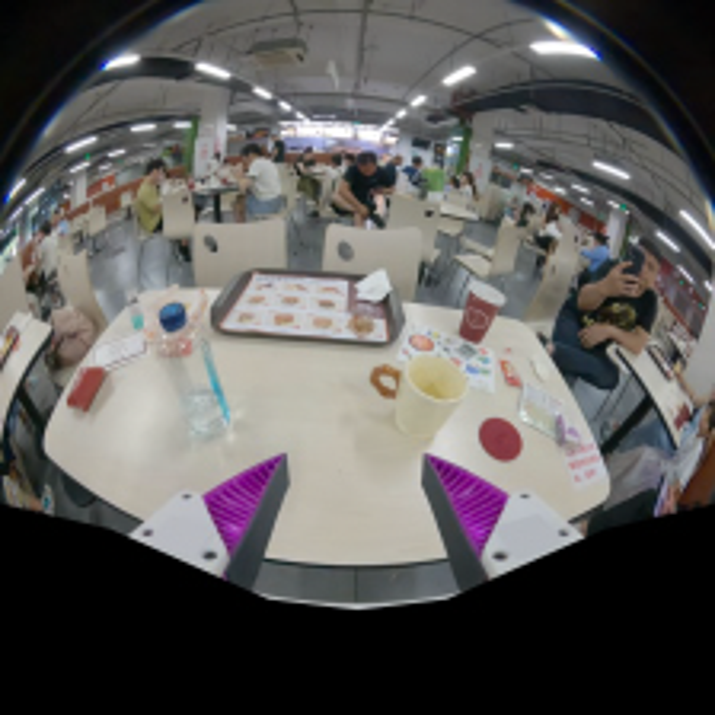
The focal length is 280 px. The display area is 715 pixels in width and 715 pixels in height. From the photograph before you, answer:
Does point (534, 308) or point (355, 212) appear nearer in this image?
point (534, 308)

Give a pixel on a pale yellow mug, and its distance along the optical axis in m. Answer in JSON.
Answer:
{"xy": [419, 394], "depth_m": 0.345}

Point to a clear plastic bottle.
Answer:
(212, 397)

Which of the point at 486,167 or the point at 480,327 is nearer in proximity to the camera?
the point at 480,327

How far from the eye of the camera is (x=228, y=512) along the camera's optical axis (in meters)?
0.09

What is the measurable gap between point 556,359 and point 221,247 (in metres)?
1.41

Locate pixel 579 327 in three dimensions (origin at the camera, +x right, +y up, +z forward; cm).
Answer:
(107.9, 14.1, 103.9)

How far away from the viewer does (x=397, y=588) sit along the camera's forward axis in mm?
730

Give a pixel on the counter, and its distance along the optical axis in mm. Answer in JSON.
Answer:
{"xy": [320, 416], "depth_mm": 421}

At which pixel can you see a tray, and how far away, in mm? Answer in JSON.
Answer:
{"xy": [301, 308], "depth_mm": 625}

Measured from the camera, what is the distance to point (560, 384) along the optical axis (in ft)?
1.82

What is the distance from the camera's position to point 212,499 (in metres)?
0.09

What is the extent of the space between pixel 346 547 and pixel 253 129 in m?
7.31

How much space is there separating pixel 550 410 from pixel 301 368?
0.52m

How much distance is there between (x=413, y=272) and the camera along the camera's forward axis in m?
0.94

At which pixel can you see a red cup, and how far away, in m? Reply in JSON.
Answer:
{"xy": [477, 320], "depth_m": 0.583}

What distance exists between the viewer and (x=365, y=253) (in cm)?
85.9

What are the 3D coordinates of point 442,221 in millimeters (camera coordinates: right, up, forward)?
(890, 1443, 2663)

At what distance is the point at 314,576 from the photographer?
748 mm

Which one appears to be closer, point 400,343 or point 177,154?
point 400,343

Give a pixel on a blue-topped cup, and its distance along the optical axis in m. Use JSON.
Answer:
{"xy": [173, 323], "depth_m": 0.246}

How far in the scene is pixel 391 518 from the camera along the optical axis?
0.31m

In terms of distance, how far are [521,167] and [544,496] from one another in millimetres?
7656
